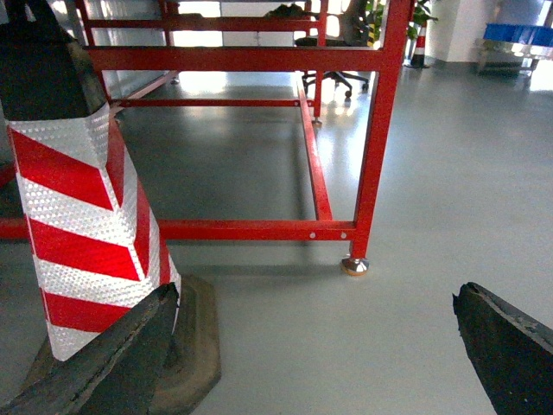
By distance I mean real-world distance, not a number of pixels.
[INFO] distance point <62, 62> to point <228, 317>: 60.7 centimetres
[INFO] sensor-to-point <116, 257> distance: 54.8 centimetres
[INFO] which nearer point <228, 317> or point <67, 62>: point <67, 62>
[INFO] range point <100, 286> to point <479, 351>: 59.0 centimetres
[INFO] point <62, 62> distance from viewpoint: 43.6 centimetres
